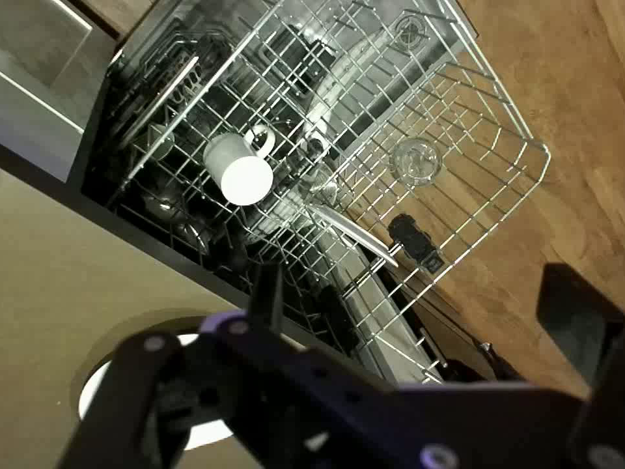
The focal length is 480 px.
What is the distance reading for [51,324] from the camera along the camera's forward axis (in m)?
0.509

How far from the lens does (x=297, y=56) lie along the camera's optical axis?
0.769 metres

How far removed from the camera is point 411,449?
70mm

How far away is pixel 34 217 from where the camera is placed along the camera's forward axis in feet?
1.462

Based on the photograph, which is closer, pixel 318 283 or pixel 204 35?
pixel 204 35

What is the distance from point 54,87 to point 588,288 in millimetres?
685

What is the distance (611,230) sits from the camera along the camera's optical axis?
2119 mm

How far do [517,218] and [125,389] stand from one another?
2.048 meters

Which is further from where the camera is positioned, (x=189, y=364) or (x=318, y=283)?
(x=318, y=283)

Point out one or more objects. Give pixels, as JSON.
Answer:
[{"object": "clear glass", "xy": [416, 161]}]

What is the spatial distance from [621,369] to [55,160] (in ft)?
1.850

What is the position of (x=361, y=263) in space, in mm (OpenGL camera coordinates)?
(106, -62, -1020)

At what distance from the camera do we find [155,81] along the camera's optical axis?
2.338ft

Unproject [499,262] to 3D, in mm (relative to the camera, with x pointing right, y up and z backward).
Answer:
(807, -119, -2039)

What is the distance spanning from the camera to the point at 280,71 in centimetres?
76.7

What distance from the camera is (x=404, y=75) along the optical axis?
2.666ft

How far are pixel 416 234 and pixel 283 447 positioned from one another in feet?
2.781

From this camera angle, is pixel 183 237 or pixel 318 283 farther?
pixel 318 283
